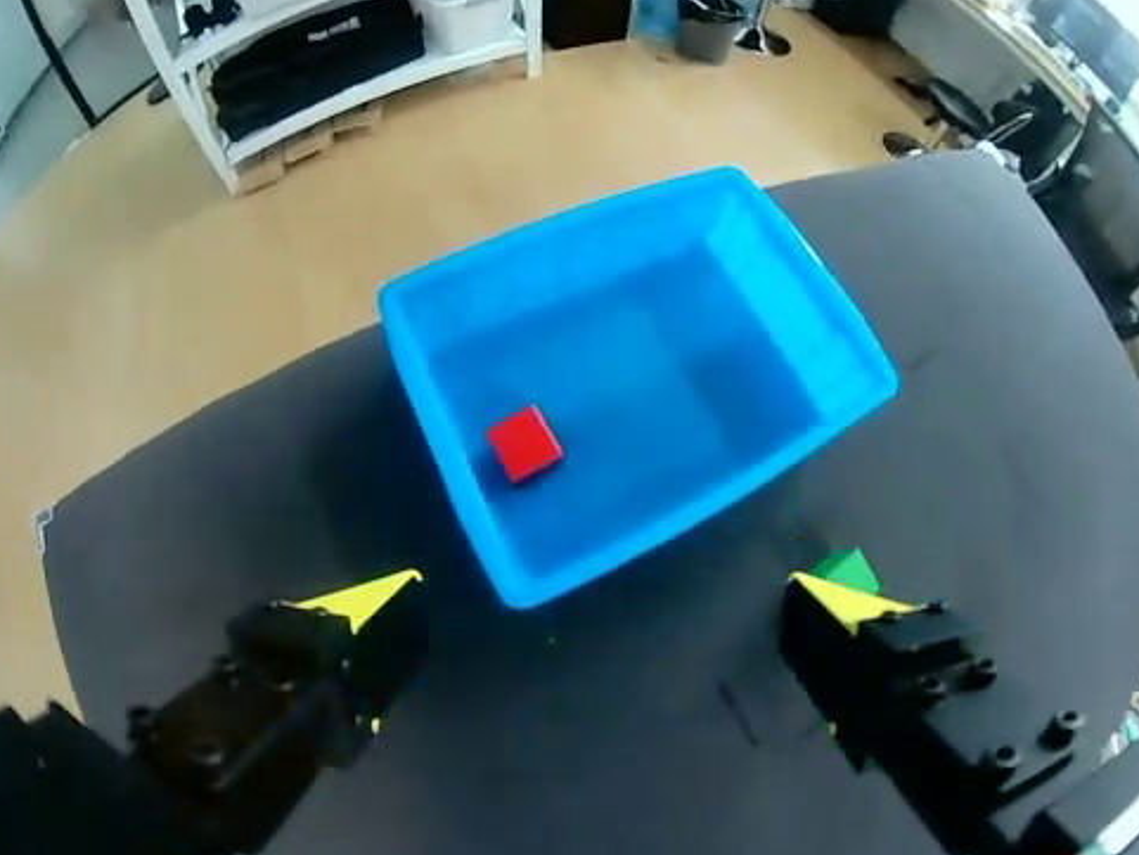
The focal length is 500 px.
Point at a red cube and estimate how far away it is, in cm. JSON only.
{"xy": [526, 441], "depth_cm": 24.4}
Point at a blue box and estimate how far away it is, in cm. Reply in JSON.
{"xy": [818, 318], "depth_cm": 26.9}
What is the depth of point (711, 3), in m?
1.421
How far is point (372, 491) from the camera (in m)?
0.264
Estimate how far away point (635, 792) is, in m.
0.213
